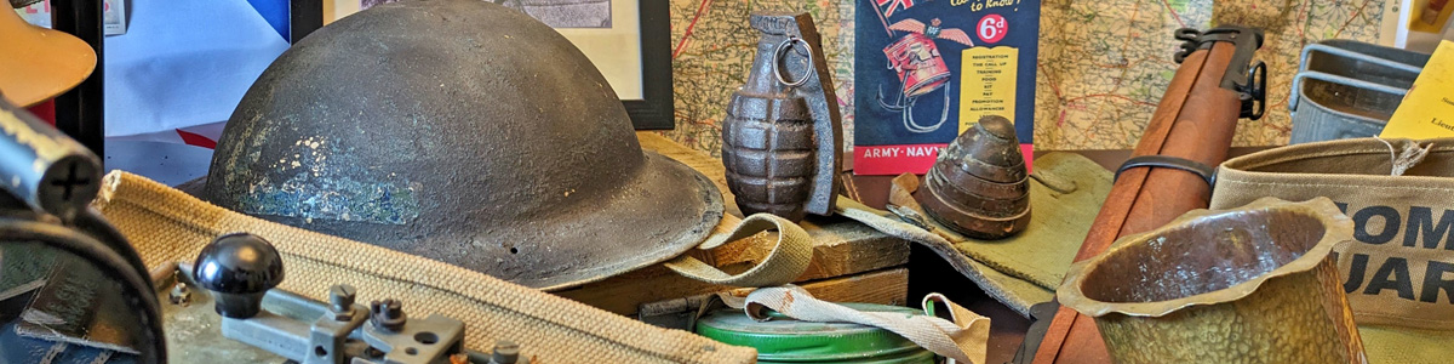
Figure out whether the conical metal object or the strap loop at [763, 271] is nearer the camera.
The strap loop.
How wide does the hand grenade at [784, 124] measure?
6.1 cm.
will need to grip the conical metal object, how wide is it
6.2 cm.
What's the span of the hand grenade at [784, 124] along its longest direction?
10.7 cm.
